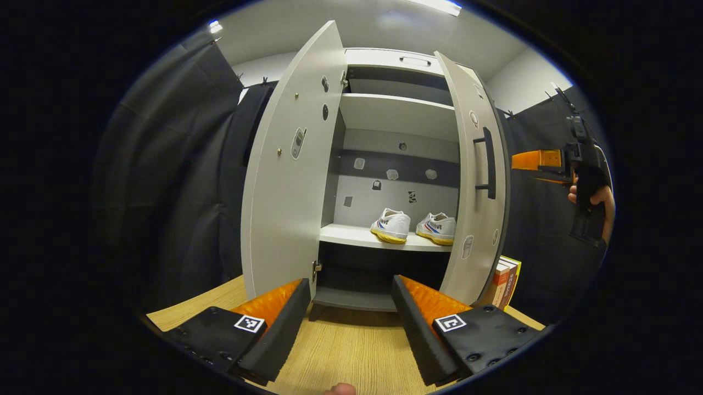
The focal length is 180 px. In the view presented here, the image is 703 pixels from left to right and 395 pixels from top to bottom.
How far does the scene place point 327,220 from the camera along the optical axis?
1.937 feet

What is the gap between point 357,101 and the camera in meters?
0.483

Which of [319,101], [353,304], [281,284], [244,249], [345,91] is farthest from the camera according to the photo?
[345,91]

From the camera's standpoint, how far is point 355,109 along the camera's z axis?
1.768 feet

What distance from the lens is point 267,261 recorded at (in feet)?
0.616

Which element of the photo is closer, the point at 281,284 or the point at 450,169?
the point at 281,284

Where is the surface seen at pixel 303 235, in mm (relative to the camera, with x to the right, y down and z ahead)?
(-88, 74, 314)

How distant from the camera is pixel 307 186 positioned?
0.305m

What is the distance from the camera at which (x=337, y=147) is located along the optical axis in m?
0.608

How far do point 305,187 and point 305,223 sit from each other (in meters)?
0.078

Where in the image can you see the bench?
(340, 351)

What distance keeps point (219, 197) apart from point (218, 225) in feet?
0.593

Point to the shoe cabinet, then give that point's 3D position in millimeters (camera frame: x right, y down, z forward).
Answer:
[398, 115], at (169, -342, 541)

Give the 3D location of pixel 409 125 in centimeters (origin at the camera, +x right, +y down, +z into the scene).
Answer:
(22.8, -33.2, 60.2)

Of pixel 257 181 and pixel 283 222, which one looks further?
pixel 283 222

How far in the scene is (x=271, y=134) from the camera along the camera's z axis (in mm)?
168

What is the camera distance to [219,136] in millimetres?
733

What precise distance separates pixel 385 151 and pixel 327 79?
454 millimetres

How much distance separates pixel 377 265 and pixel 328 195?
36.6cm
